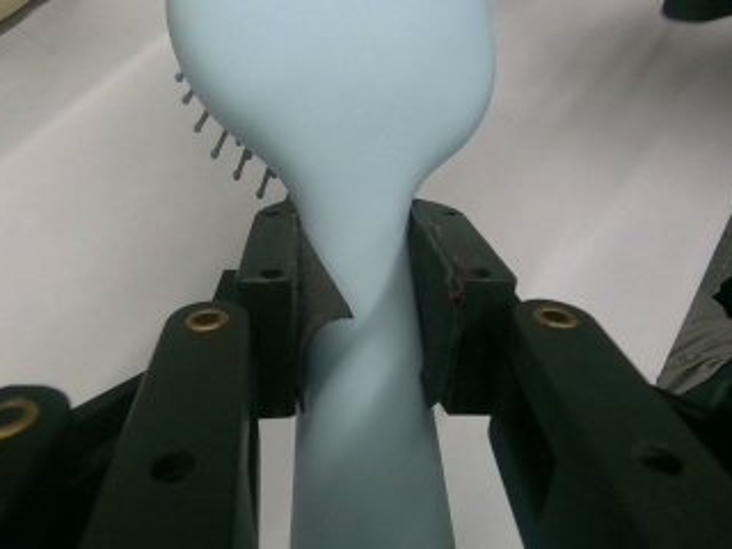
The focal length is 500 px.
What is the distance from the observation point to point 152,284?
0.174 metres

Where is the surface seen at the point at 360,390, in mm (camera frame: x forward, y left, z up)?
(87, 1, -20)

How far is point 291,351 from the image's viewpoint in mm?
82

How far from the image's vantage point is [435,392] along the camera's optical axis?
0.283 ft

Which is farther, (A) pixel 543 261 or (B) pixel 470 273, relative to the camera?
(A) pixel 543 261

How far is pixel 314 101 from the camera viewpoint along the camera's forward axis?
3.44 inches

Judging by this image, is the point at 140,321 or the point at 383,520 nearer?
the point at 383,520

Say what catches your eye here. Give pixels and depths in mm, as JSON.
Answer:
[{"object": "brush", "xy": [337, 104], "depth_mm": 88}]

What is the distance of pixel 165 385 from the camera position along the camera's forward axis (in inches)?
2.39

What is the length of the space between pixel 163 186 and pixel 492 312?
0.501 feet

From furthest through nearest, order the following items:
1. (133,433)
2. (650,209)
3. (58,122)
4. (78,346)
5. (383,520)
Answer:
1. (650,209)
2. (58,122)
3. (78,346)
4. (383,520)
5. (133,433)

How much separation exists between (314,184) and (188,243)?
10.6 centimetres

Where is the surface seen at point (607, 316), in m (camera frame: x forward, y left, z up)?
(0.200, -0.094, -0.017)

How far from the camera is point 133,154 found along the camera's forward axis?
0.191 meters

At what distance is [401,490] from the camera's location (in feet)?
0.260

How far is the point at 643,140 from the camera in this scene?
0.781 feet

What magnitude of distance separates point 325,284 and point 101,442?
46mm

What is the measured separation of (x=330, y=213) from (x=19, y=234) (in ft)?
0.469
